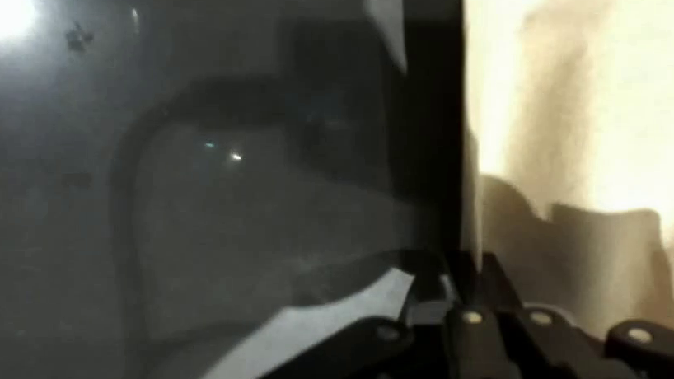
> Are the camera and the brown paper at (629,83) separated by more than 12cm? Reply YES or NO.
YES
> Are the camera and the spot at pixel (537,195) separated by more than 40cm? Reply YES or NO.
NO
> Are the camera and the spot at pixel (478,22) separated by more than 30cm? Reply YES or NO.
NO
